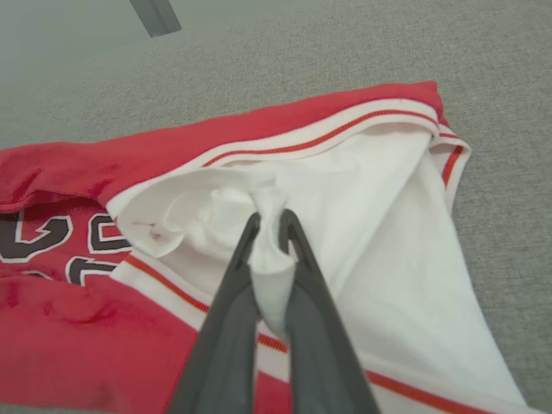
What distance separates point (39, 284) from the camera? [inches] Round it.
About 6 in
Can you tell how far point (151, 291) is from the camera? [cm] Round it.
About 13 cm
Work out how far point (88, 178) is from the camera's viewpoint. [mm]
About 165 mm
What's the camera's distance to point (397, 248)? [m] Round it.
About 0.12 m
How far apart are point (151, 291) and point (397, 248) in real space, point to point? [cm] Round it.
About 10 cm
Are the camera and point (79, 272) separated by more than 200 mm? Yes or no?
No
